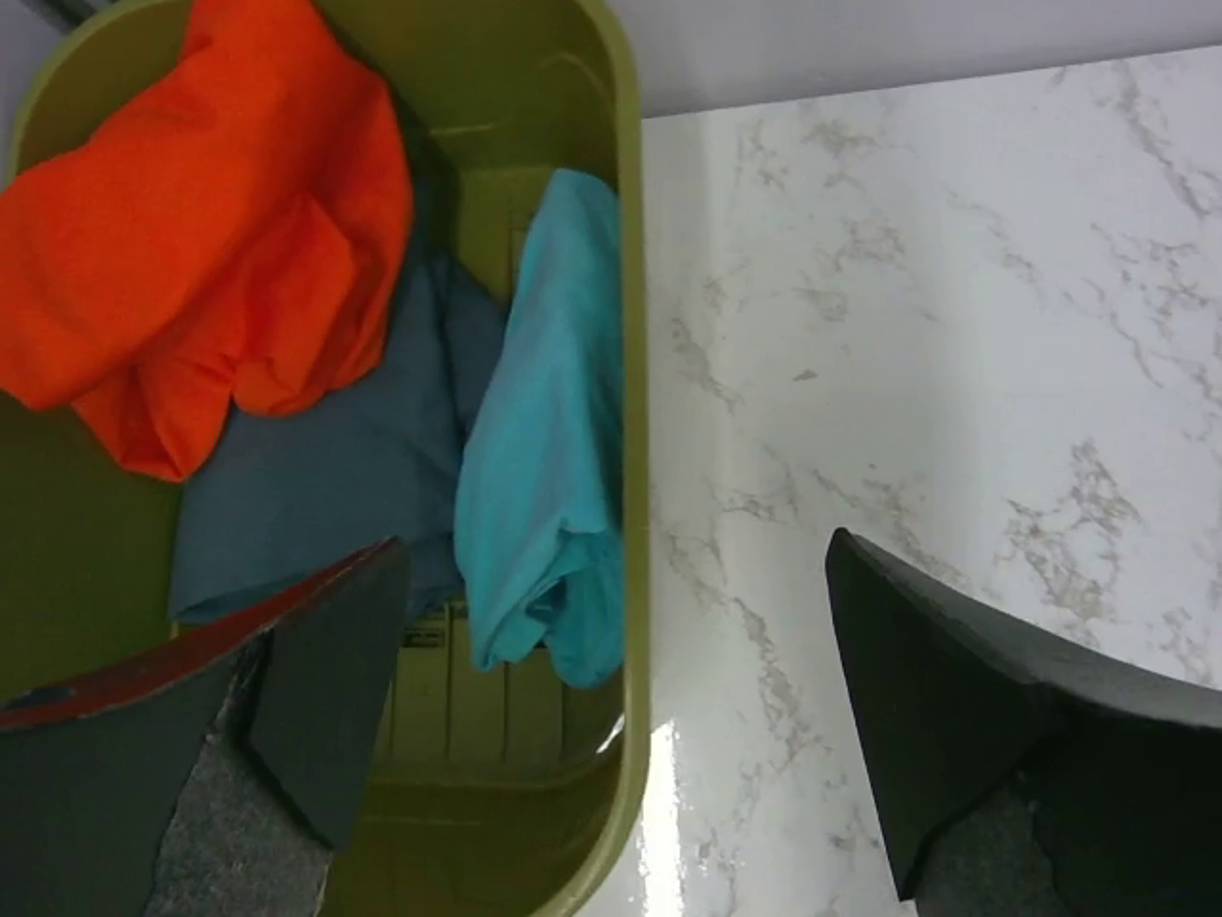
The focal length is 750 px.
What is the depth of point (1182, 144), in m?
0.411
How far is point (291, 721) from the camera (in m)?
0.098
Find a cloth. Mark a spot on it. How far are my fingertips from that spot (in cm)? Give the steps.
Where the fingertips would meet: at (613, 555), depth ≈ 14.9 cm
Cloth: at (201, 258), depth ≈ 31.1 cm
Forward = object depth − fingertip depth = 31.1 − 14.9 = 16.2 cm
Right of the fingertips ≈ -17.5 cm
Down from the fingertips ≈ -10.4 cm
Total distance = √(forward² + right² + down²) = √(16.2² + (-17.5)² + (-10.4)²) = 26.0 cm
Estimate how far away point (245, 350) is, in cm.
36.8
